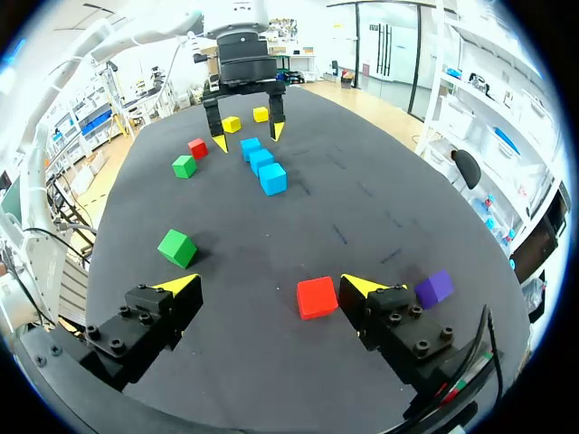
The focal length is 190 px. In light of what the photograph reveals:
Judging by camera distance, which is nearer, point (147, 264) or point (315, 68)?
point (147, 264)

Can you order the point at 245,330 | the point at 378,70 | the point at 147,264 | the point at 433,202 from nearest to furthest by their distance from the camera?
1. the point at 245,330
2. the point at 147,264
3. the point at 433,202
4. the point at 378,70

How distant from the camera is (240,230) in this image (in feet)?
0.764

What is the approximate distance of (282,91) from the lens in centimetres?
23.4

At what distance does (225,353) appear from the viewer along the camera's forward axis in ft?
0.453

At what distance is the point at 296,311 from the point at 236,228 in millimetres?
123

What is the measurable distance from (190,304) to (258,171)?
0.231m

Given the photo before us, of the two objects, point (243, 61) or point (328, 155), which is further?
point (328, 155)

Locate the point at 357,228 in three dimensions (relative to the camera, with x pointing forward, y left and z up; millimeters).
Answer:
(223, -99, -21)

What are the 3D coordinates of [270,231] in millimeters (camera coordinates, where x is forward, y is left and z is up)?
(229, 8, -25)

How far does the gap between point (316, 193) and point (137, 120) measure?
410.3cm

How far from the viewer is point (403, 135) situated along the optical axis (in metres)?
1.902

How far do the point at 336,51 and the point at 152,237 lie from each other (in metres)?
5.138

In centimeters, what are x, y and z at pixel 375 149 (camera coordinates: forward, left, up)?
(34.3, -20.2, 12.7)

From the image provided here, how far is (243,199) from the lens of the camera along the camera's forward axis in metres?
0.267

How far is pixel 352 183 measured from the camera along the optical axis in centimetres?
27.6

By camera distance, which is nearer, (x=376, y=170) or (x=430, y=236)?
(x=430, y=236)

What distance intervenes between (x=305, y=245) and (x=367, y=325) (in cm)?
14.8

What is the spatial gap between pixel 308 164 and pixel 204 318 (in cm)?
27.3

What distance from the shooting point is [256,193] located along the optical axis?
0.897 ft

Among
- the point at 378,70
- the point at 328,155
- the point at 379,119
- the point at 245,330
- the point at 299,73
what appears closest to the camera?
the point at 245,330

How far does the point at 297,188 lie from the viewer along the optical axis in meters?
0.276

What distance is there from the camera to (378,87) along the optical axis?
2878 millimetres
